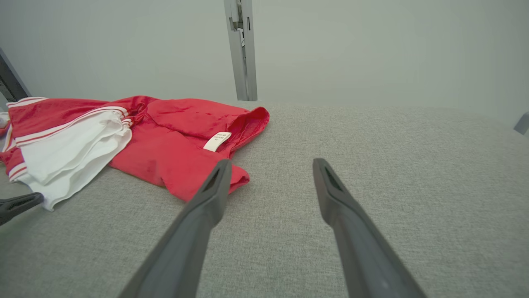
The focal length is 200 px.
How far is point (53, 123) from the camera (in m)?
0.309
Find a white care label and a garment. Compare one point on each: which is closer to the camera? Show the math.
White care label: pixel (223, 135), depth ≈ 24.9 cm
Garment: pixel (173, 125), depth ≈ 30.3 cm
Depths: 24.9 < 30.3
Answer: white care label
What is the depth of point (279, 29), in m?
0.614
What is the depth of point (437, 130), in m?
0.310
